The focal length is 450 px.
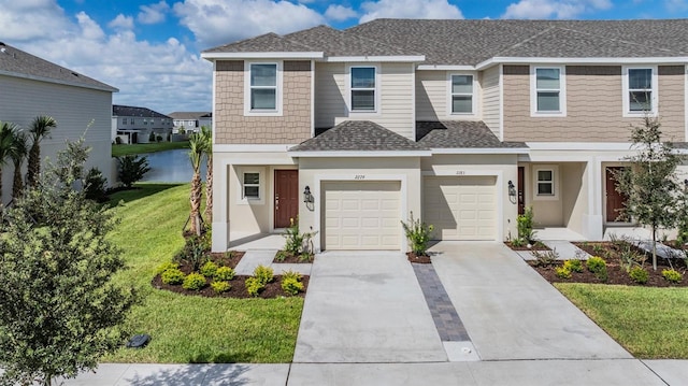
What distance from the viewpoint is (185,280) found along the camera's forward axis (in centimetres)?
1066

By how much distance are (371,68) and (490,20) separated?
8527mm

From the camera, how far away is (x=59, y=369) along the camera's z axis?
4.39m

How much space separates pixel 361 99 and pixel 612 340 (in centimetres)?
1028

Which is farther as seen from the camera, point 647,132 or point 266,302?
point 647,132

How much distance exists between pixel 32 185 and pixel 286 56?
383 inches

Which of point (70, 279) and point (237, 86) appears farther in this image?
point (237, 86)

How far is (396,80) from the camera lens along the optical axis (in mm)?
15094

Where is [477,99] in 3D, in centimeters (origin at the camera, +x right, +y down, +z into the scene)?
(495, -346, 1675)

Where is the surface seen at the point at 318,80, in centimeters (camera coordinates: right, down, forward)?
(-85, -378, 1519)

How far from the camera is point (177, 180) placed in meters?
32.1

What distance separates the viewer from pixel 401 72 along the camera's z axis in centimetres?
1506

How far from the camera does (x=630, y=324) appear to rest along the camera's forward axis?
27.3 feet

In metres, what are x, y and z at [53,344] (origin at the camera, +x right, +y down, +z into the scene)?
(-2.83, 1.48, 4.42)

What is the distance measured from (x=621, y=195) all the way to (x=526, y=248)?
5.73 metres

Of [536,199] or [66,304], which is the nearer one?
[66,304]

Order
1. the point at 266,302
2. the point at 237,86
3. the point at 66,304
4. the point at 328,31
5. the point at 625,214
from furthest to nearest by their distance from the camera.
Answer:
the point at 328,31
the point at 237,86
the point at 625,214
the point at 266,302
the point at 66,304

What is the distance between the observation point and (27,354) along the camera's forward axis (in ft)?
13.8

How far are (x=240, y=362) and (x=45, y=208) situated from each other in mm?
3734

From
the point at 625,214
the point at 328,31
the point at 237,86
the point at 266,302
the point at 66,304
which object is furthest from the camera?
the point at 328,31

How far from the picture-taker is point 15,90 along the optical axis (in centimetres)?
1950

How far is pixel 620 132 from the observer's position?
15047mm

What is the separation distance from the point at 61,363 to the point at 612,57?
648 inches
